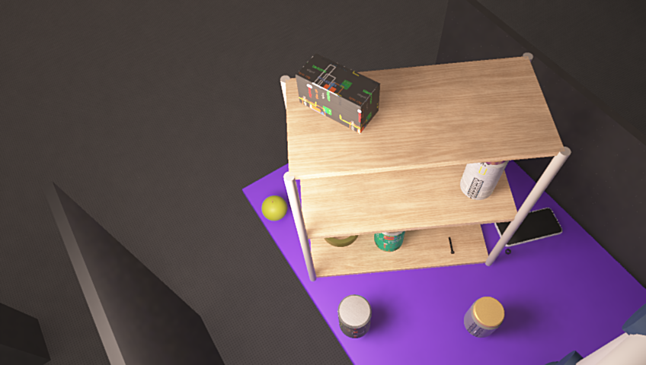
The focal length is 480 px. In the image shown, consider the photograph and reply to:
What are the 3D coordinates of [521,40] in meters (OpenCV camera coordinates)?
(0.457, -0.327, 1.103)

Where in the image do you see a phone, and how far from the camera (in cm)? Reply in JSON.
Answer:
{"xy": [532, 227], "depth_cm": 122.0}

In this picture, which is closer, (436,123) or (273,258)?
(436,123)

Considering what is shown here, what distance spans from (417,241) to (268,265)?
88.5 centimetres

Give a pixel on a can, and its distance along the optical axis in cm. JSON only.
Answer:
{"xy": [354, 315], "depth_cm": 103.4}

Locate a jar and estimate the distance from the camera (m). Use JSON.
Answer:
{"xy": [484, 317], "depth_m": 1.020}

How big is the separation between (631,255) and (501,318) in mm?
387

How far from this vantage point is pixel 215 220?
2.06 metres

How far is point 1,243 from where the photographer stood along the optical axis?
2070mm

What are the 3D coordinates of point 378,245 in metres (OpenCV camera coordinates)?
(0.138, 0.159, 1.201)

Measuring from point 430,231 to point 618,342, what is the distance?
1.626 feet

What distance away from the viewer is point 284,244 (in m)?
1.25

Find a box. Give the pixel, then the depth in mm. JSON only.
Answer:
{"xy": [338, 92], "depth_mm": 751}

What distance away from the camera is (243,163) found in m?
2.20

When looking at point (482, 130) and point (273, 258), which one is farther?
point (273, 258)

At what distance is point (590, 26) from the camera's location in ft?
8.21

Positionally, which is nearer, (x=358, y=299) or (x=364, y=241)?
(x=358, y=299)

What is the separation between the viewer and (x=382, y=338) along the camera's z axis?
1.11 meters

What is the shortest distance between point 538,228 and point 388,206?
1.547 ft

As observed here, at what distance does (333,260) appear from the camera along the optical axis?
1.20 meters

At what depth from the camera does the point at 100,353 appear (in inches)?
71.40
